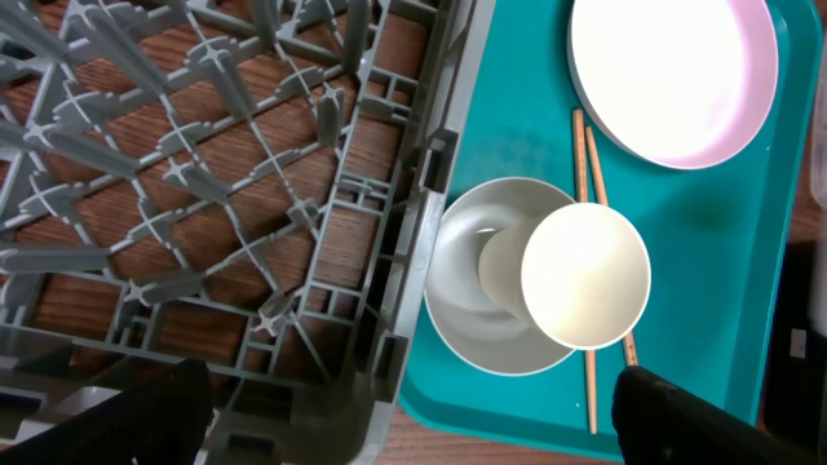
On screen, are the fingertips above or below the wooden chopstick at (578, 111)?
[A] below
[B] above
[A] below

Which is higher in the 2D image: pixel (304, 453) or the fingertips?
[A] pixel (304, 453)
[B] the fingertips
[B] the fingertips

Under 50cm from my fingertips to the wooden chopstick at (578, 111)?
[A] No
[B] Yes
[B] Yes

